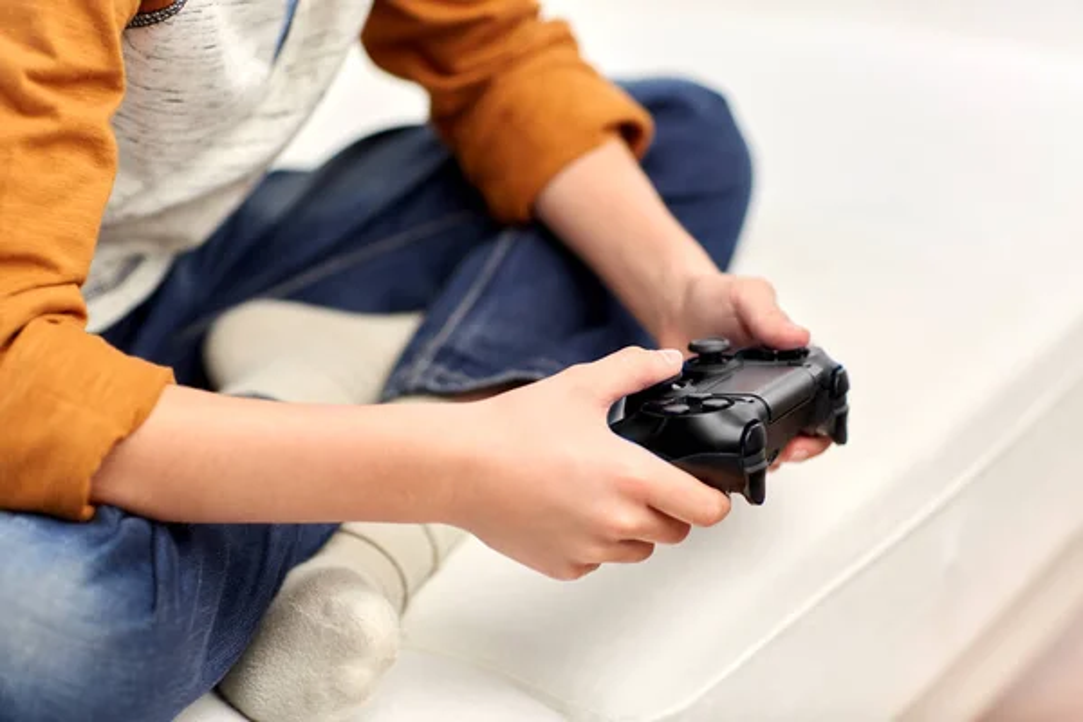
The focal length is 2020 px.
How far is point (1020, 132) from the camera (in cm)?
158.3
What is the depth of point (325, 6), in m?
1.27
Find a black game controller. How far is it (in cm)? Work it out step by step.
Pixel: (739, 412)
Edges: (621, 435), (849, 388)
Size in pixels = √((849 - 621)² + (435 - 388)²) = 233 px
Real size ≈ 12.1 cm
Depth = focal length × real size / size in pixels = 2020 × 12.1 / 233 = 104.9 cm
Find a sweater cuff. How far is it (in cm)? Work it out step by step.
Pixel: (546, 134)
Edges: (466, 174), (627, 94)
Size in pixels = √((627 - 466)² + (174 - 94)²) = 180 px
Real size ≈ 12.1 cm
Depth = focal length × real size / size in pixels = 2020 × 12.1 / 180 = 135.8 cm
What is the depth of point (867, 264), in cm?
145.4
